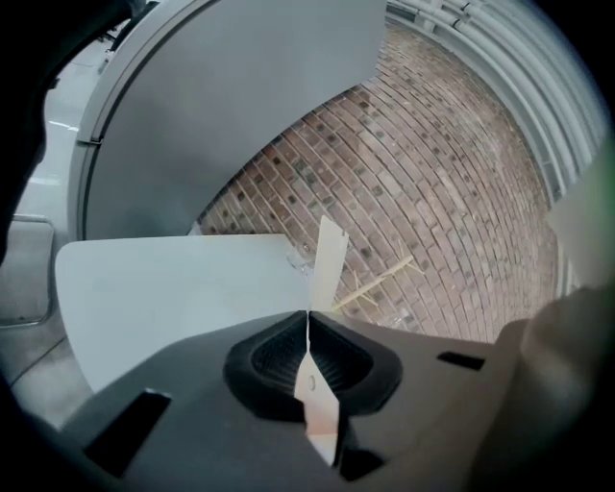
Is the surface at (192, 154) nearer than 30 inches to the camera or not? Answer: Yes
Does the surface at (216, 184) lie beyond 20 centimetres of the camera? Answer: Yes
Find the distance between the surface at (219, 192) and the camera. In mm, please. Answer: 657 millimetres
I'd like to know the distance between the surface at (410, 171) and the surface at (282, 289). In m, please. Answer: 0.645 metres
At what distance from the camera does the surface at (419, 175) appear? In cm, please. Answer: 47.6 centimetres
